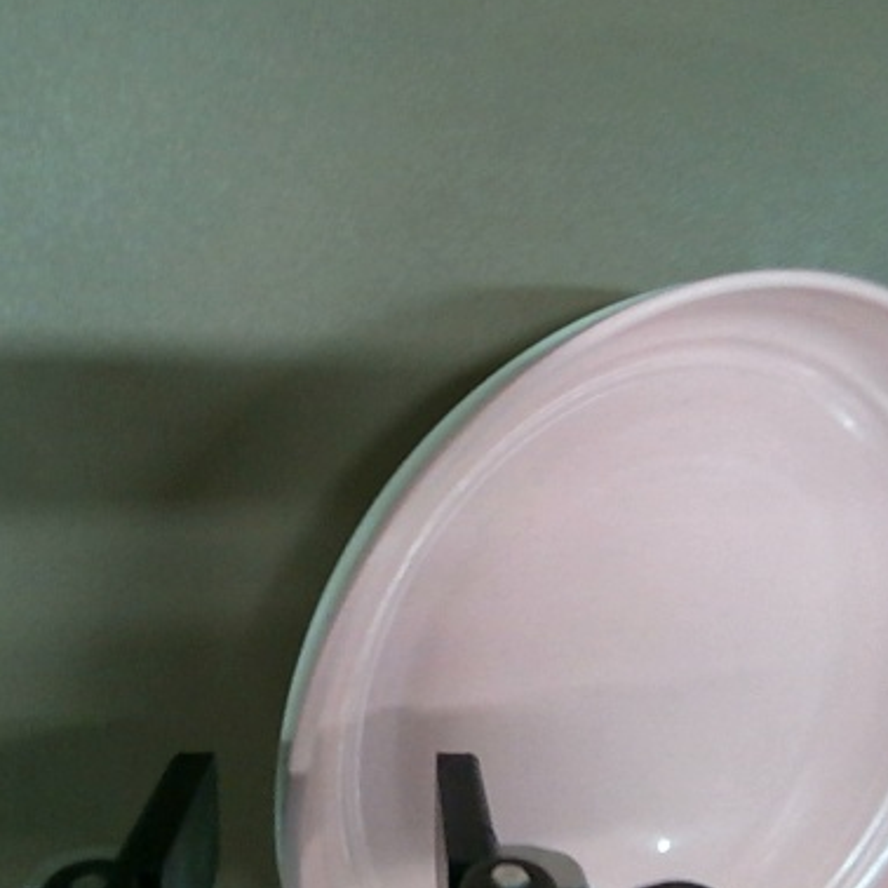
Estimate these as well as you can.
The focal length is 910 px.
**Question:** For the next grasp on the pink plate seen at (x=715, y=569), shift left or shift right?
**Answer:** I'm going with right.

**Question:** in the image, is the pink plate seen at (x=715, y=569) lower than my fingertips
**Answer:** No.

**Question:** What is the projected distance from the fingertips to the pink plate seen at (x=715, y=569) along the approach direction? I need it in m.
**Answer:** Roughly 0.048 meters.

